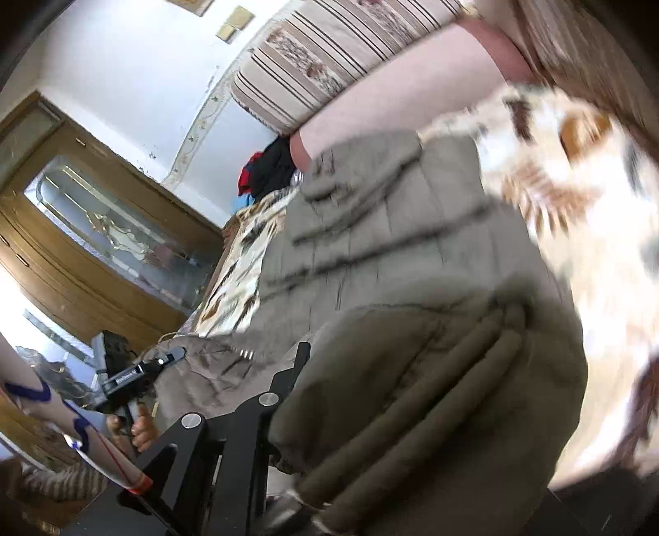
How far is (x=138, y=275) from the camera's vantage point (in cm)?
112.3

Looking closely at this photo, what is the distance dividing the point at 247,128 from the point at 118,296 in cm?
108.1

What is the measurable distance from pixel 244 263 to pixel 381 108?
69.6 centimetres

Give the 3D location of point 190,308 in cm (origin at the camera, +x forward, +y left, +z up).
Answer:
(131.7, 79.0, -13.8)

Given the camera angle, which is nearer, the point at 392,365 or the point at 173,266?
the point at 392,365

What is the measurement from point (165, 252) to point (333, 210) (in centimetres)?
127.9

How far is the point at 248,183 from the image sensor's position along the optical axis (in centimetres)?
108.0

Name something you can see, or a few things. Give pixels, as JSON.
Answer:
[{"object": "blanket", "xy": [577, 206]}, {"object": "jacket", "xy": [391, 231]}]

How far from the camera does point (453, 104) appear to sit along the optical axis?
0.463m

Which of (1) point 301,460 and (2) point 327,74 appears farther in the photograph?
(2) point 327,74

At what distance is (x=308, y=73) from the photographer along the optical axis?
22.00 inches

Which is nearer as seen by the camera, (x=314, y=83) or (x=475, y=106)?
(x=475, y=106)

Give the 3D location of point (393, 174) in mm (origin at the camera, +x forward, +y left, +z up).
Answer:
(355, -105, 170)

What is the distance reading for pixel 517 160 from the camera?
10.53 inches

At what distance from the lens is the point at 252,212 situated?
1031 mm

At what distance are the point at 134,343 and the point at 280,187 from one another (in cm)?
110.9

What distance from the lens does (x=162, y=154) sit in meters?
1.151

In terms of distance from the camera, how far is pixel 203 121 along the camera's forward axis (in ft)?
3.123
